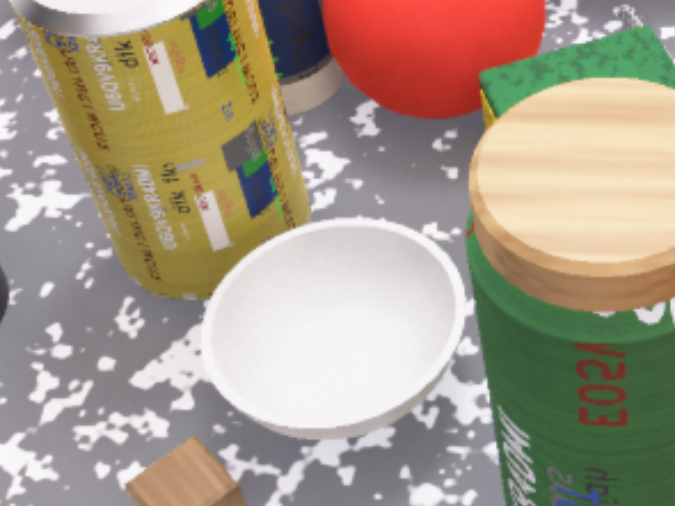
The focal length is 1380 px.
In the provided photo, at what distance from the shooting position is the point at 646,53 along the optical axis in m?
0.462

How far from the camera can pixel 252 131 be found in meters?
0.432

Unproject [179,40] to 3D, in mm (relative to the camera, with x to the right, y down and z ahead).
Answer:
(-43, -59, 394)

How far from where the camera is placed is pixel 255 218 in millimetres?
453

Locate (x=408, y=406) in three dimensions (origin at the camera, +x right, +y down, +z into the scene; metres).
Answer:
(0.021, 0.044, 0.405)

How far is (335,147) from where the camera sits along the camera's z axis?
0.515m

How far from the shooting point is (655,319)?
27.6cm

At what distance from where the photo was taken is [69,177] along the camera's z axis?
0.528 meters

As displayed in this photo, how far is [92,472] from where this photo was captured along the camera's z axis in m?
0.440

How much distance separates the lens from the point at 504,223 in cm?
27.7

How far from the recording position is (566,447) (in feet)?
1.019
